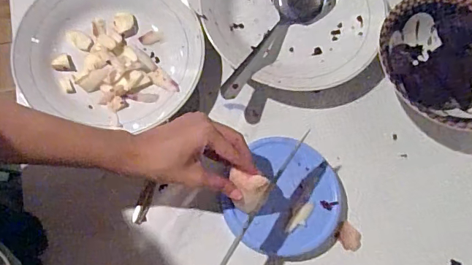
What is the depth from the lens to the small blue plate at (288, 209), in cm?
47.2
